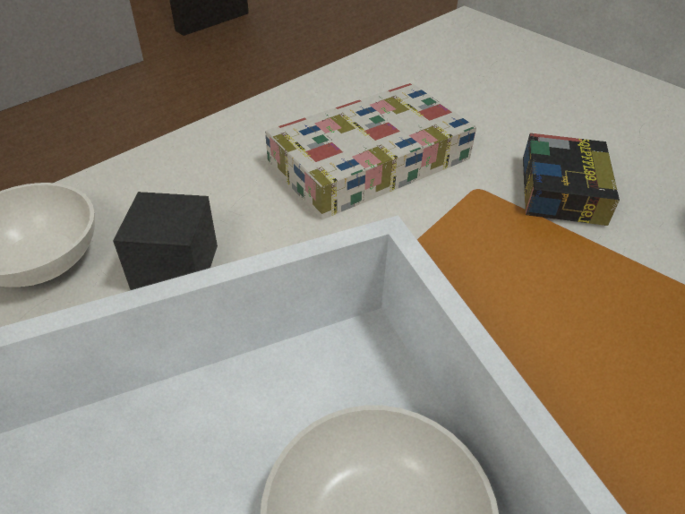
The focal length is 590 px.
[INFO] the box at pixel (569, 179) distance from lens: 0.49 m.
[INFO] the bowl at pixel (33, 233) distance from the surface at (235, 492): 0.28 m.
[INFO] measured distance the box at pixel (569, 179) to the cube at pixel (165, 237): 0.33 m.
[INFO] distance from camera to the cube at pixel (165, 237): 0.40 m.
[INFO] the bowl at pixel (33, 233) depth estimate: 0.47 m.
